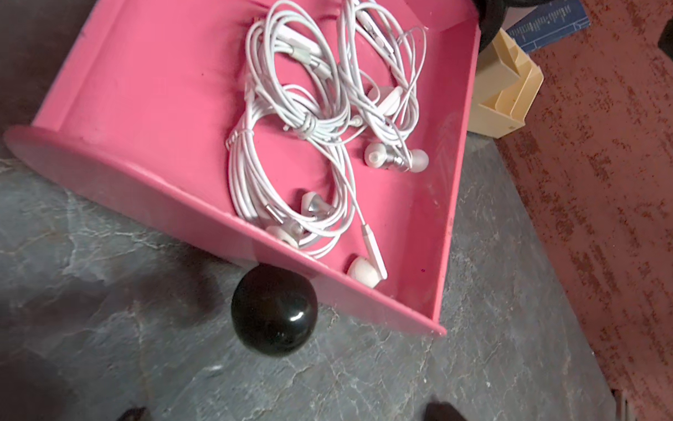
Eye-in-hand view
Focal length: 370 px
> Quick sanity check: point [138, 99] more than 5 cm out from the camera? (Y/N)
Y
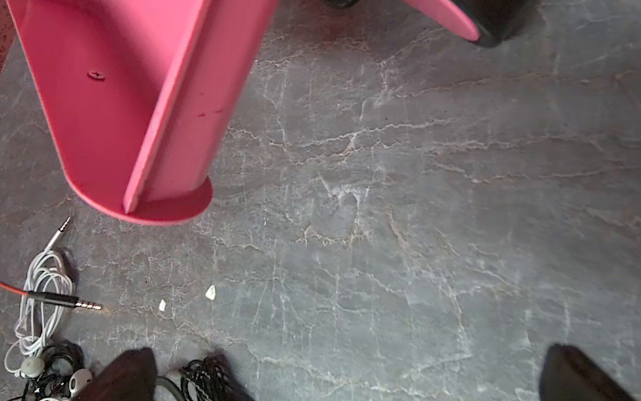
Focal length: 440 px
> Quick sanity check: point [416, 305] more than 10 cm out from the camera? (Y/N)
Y
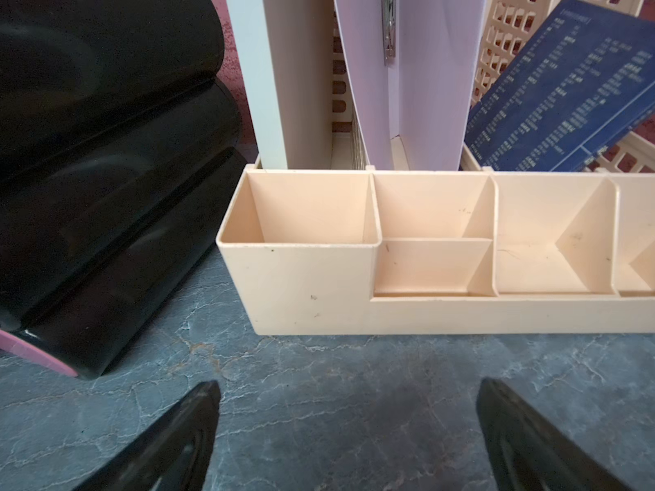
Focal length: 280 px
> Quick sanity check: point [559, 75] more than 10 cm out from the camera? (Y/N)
Y
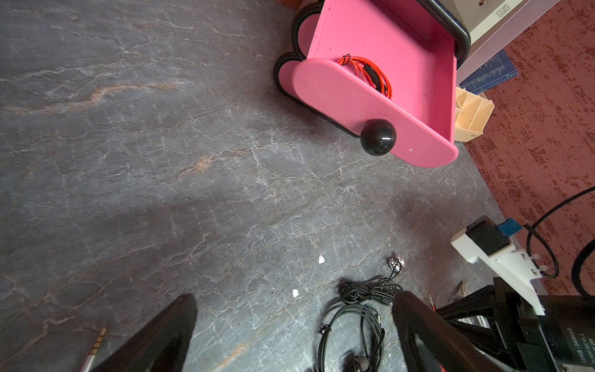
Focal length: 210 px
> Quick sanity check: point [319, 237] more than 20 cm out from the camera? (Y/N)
Y
